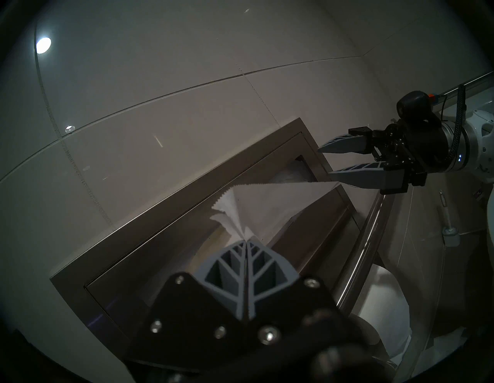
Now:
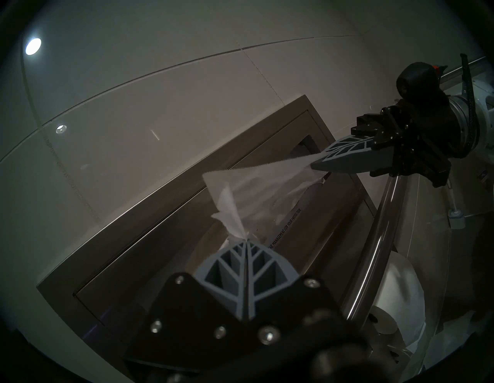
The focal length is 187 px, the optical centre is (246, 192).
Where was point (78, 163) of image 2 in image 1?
[95, 173]
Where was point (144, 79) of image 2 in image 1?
[155, 101]
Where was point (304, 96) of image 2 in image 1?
[299, 119]
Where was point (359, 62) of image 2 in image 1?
[357, 83]
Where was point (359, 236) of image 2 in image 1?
[345, 249]
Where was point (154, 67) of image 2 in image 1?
[164, 91]
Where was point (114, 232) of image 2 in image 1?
[124, 234]
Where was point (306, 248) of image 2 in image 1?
[293, 258]
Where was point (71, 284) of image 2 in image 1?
[83, 277]
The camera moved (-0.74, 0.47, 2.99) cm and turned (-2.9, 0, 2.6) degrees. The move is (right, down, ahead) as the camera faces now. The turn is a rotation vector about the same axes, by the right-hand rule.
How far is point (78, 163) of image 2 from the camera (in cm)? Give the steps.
Match in image 1: (95, 173)
Lens distortion: too large to triangulate
Estimated depth ~ 14.8 cm
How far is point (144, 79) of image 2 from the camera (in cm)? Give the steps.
Match in image 1: (155, 101)
Lens distortion: too large to triangulate
Estimated depth ~ 19.4 cm
